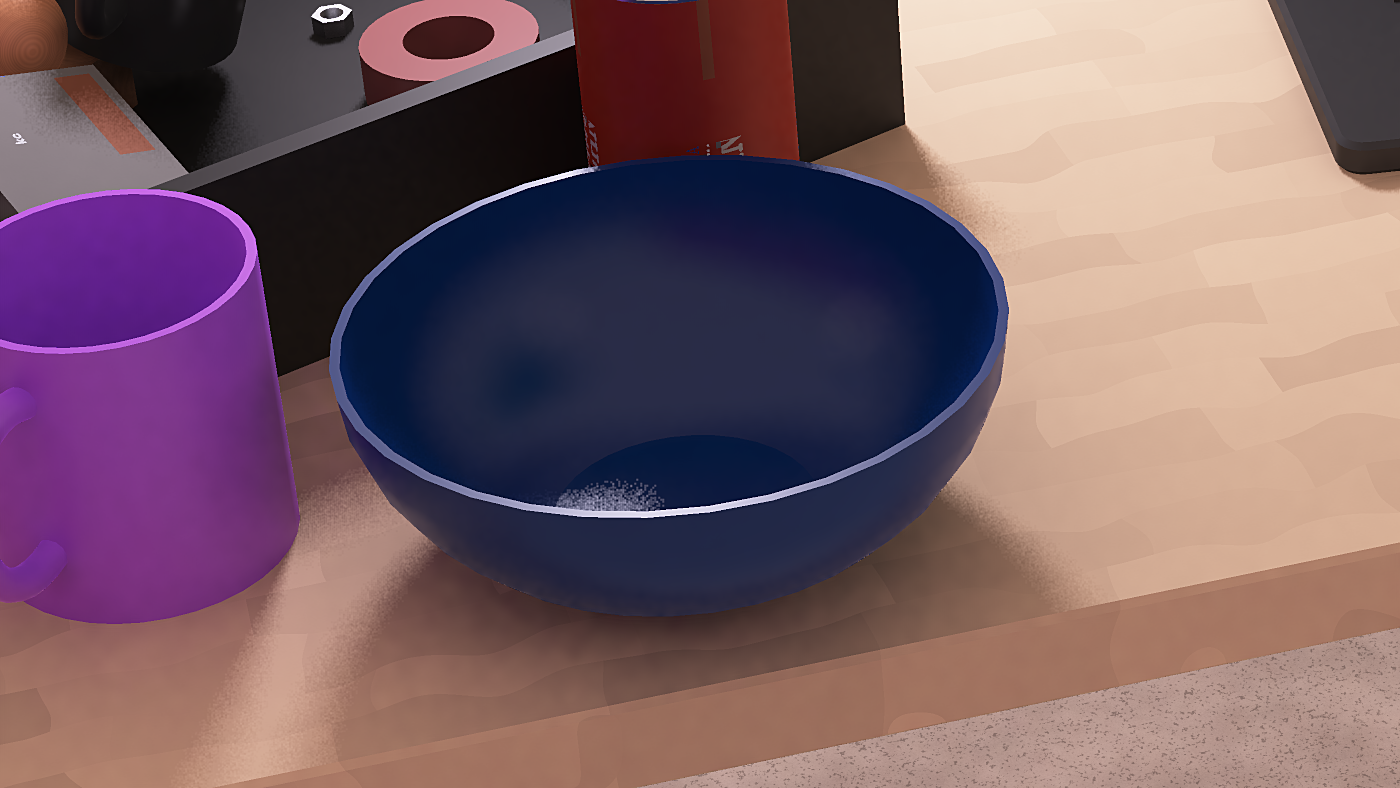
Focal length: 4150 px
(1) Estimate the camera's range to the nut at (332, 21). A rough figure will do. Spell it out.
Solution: one hundred forty-eight centimetres
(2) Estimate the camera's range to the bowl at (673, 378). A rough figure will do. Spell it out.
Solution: one hundred twenty-six centimetres
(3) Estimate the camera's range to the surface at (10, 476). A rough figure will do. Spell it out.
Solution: one hundred eighteen centimetres
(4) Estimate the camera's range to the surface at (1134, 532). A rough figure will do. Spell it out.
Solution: one hundred nineteen centimetres
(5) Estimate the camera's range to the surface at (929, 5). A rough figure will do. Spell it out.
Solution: one hundred forty-seven centimetres
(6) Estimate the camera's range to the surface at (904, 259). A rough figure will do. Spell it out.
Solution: one hundred twenty-three centimetres
